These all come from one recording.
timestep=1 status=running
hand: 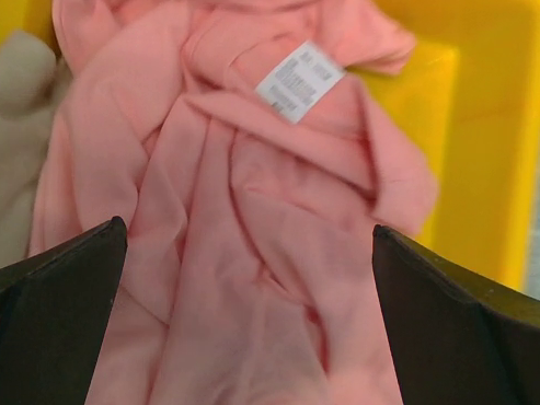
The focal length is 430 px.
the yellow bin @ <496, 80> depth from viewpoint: 0.22 m.
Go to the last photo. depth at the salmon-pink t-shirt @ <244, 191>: 0.20 m.
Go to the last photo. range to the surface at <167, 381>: 0.19 m.
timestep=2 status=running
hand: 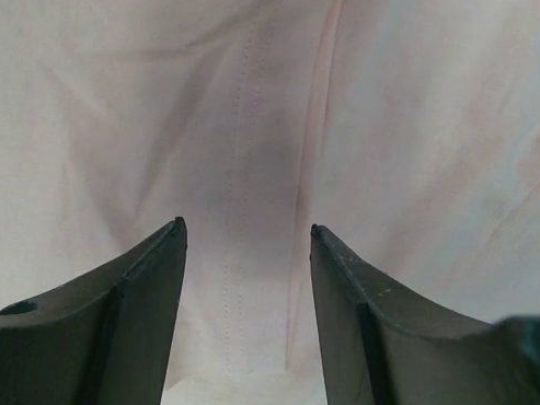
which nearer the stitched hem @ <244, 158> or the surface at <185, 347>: The stitched hem @ <244, 158>.
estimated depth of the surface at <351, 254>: 0.12 m.
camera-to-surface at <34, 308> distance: 0.08 m.
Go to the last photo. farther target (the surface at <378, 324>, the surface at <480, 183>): The surface at <480, 183>.
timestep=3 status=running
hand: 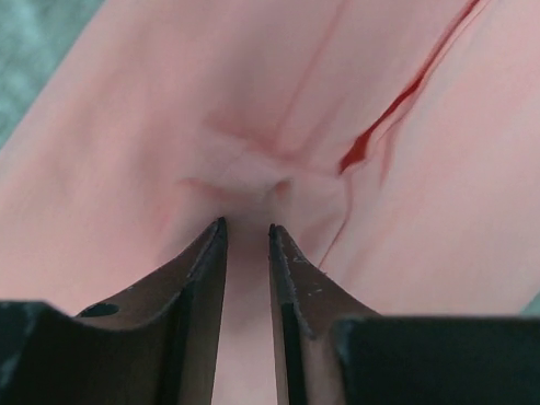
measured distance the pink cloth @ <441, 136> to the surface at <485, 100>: 0.02 m.
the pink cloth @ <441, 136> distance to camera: 0.17 m.
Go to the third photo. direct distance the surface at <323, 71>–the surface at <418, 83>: 0.04 m.
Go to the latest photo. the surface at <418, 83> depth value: 0.16 m.
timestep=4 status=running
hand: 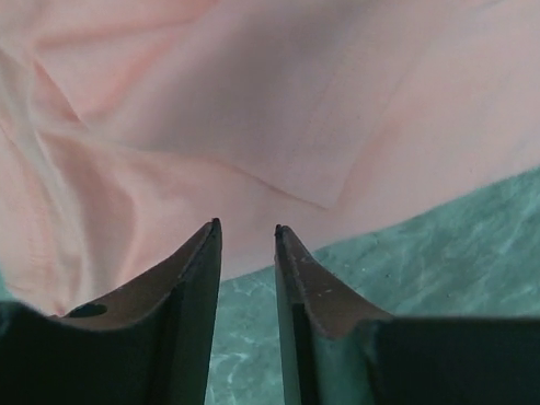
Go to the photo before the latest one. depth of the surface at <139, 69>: 0.15 m.
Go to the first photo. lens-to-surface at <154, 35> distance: 0.19 m.
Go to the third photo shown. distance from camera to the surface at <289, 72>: 0.16 m.
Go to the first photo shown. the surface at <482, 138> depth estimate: 0.23 m.
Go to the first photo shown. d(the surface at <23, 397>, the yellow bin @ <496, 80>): 0.24 m.
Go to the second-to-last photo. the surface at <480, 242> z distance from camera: 0.19 m.
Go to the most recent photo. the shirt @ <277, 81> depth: 0.18 m.
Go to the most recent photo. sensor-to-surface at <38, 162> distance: 0.18 m.
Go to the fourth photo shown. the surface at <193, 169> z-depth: 0.19 m.
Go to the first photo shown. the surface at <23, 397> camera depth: 0.09 m.
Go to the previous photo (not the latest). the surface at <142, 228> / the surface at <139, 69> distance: 0.06 m.
